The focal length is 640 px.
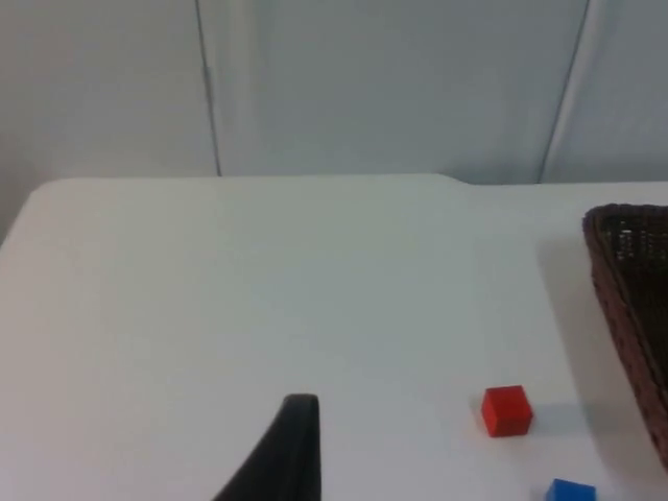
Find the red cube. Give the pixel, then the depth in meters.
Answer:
[508,410], 0.496 meters

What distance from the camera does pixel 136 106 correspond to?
0.708 m

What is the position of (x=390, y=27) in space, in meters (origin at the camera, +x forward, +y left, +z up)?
(0.663, -0.054, 0.242)

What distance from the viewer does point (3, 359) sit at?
0.560m

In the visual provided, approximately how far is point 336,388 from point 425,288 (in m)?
0.153

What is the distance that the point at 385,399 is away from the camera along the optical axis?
0.536m

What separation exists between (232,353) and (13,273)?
25.0 centimetres

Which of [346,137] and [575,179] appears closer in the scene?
[346,137]

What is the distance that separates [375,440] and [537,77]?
444 mm

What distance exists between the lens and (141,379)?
1.793 ft

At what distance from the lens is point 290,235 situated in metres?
0.697

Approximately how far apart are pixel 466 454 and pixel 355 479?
8.9 centimetres

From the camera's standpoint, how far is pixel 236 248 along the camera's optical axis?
0.679 metres

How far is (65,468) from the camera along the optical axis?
48.2 centimetres

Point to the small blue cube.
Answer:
(571, 491)

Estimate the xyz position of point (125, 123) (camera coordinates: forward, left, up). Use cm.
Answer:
(72.2, 23.8, 15.5)

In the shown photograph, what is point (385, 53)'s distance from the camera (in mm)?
683

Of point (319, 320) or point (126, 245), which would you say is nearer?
point (319, 320)

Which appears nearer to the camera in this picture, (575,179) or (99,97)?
(99,97)
